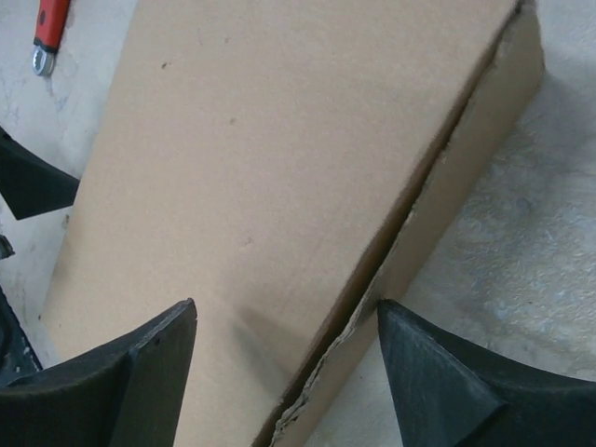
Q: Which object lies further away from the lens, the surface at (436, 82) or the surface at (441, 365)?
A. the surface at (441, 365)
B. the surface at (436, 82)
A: B. the surface at (436, 82)
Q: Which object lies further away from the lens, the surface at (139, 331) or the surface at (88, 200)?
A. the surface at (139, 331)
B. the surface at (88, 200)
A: B. the surface at (88, 200)
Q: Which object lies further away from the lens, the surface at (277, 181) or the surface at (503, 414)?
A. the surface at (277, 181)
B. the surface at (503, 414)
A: A. the surface at (277, 181)
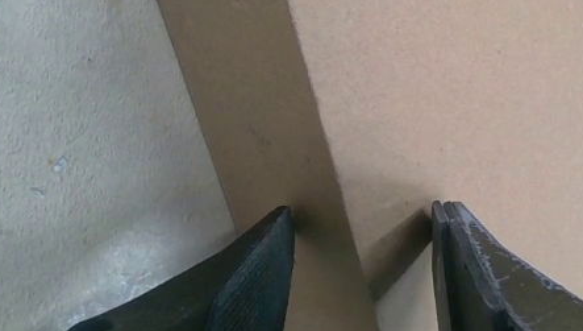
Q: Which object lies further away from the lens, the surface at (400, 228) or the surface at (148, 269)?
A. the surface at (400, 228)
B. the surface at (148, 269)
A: B. the surface at (148, 269)
